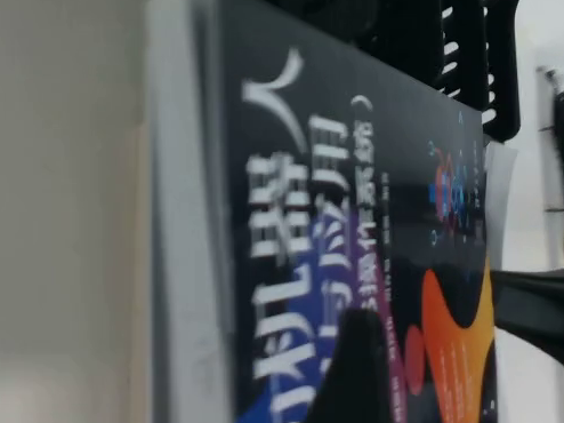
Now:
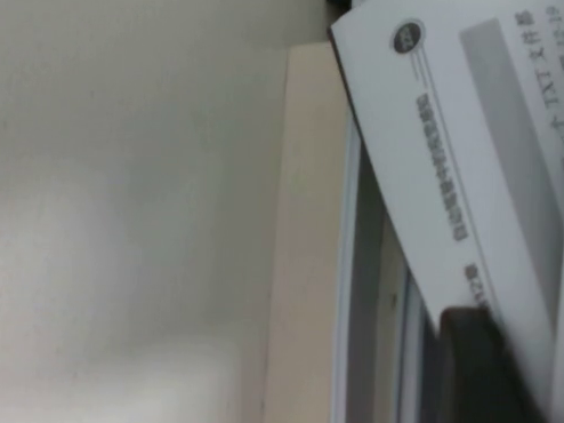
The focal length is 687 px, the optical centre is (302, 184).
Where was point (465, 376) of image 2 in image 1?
on the gripper
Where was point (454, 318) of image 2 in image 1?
on the gripper
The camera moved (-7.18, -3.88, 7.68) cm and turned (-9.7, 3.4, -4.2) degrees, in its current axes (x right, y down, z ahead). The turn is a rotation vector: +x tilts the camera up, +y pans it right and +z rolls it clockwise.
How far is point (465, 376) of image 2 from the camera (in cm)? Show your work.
In image 1: it moves with the camera, so can't triangulate
Estimated depth ≈ 8.7 cm
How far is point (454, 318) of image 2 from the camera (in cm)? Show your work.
In image 1: it moves with the camera, so can't triangulate
Estimated depth ≈ 10.7 cm
